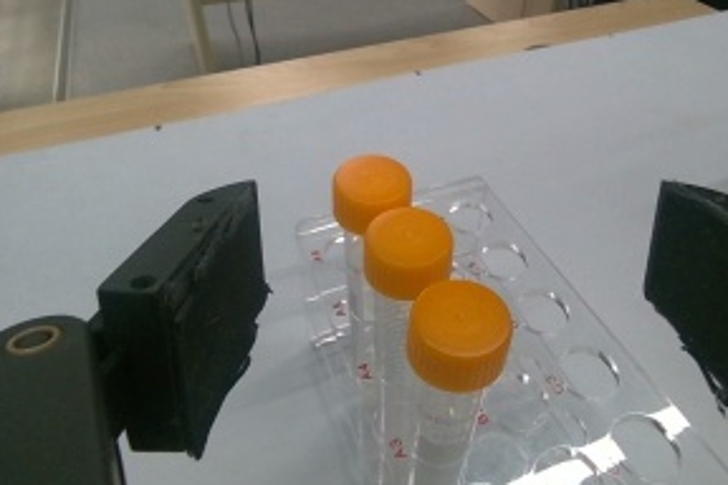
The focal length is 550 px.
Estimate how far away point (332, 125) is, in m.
0.382
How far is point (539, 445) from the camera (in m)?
0.144
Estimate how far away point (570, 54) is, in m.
0.476
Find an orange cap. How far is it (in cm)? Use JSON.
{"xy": [461, 314], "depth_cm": 11.0}
